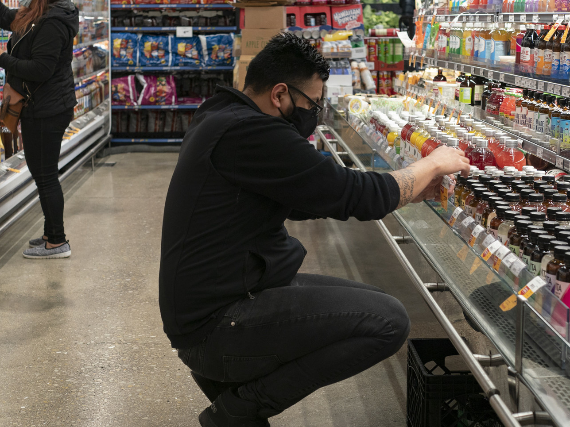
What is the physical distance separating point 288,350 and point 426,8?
4.44m

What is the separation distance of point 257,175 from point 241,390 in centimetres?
70

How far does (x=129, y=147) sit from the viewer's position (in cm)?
941

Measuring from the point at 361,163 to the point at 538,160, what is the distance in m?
0.93

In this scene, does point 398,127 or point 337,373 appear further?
point 398,127

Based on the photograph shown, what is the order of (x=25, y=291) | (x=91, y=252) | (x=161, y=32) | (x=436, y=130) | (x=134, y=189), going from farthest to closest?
(x=161, y=32)
(x=134, y=189)
(x=91, y=252)
(x=25, y=291)
(x=436, y=130)

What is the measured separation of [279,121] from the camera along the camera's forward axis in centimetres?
234

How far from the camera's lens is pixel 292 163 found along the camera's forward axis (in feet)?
7.57

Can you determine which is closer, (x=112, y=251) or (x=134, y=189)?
(x=112, y=251)

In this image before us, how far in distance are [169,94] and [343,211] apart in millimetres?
7247

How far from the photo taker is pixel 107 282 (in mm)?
4516

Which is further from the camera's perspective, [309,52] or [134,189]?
[134,189]

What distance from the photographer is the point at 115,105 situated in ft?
30.5

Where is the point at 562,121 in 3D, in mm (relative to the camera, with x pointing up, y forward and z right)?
(355, 3146, 1057)

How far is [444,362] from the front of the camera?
297 cm

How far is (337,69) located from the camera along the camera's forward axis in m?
6.54

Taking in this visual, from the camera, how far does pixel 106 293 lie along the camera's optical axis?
4.33 metres

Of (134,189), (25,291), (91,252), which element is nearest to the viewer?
(25,291)

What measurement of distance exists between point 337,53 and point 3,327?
12.4 feet

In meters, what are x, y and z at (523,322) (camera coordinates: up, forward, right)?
(-0.26, 1.96, 0.57)

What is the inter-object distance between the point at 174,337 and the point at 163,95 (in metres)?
7.12

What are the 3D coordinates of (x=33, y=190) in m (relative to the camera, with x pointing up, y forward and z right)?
(0.16, 5.68, -1.82)

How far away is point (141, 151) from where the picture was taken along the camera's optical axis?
9302 mm
